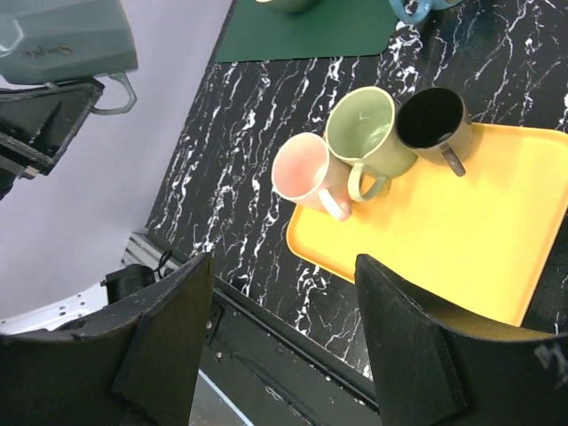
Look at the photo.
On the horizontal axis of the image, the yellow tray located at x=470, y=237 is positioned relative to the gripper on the right.
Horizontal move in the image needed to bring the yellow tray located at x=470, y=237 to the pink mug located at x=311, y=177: left.
